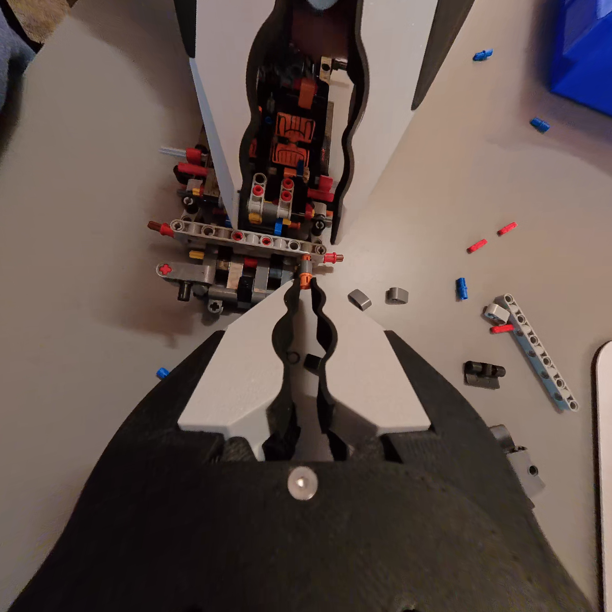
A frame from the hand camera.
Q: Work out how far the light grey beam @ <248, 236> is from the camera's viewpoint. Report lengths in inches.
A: 5.6
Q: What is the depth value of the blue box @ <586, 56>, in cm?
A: 20.7
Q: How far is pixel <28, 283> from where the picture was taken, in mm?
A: 149
